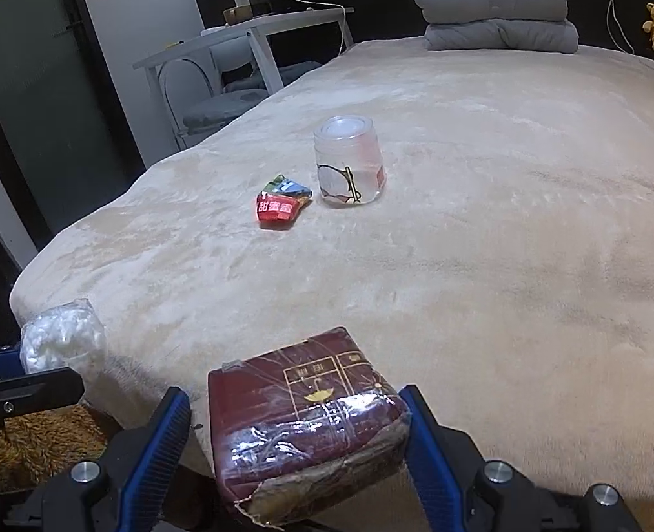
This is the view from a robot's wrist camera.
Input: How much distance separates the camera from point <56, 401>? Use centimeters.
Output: approx. 14.6 centimeters
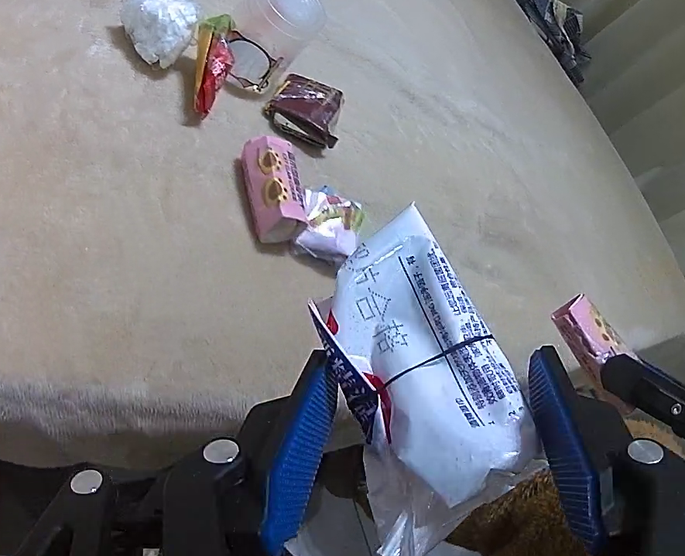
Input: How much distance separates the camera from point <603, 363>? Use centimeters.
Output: approx. 19.4 centimeters
